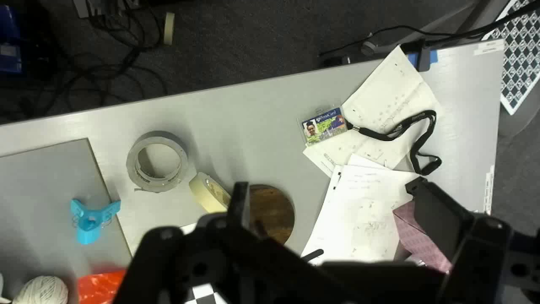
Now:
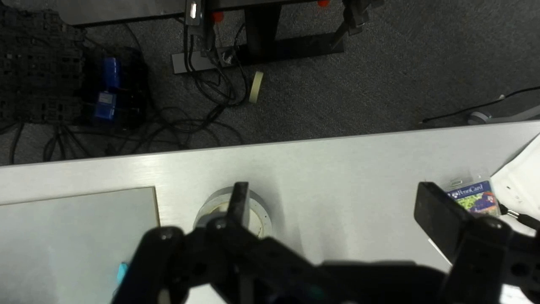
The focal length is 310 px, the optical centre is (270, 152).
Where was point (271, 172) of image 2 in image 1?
[183, 117]
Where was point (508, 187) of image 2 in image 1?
[353, 110]
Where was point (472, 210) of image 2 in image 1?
[330, 129]
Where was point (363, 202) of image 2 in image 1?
[255, 132]
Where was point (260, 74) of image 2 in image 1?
[171, 15]
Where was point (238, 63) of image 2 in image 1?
[147, 4]
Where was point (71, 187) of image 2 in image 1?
[11, 146]
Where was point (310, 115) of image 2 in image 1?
[225, 53]
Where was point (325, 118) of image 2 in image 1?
[240, 55]
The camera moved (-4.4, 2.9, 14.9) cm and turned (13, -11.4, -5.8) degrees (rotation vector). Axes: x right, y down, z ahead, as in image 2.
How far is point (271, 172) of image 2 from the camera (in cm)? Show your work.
In image 1: (183, 117)
Lens distortion: small
Corrected for the turn = (183, 117) rotated by (-13, 11.4, 5.8) degrees = (247, 182)
Disparity in x = 247 - 271 = -24 px
Pixels from centre = 247 - 270 = -23 px
Depth = (focal length * move right - pixels from centre * move ahead) / disparity = (310 * (-4.4) - (-23) * 14.9) / (-24) = (-1364 - (-342.7)) / (-24) = -1021.3 / (-24) = 42.6 cm
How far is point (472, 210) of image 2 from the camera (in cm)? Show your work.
In image 1: (330, 129)
Lens distortion: small
Corrected for the turn = (330, 129) rotated by (-13, 11.4, 5.8) degrees = (397, 211)
Disparity in x = 397 - 472 = -75 px
Pixels from centre = 397 - 270 = 127 px
Depth = (focal length * move right - pixels from centre * move ahead) / disparity = (310 * (-4.4) - 127 * 14.9) / (-75) = (-1364 - 1892.3) / (-75) = -3256.3 / (-75) = 43.4 cm
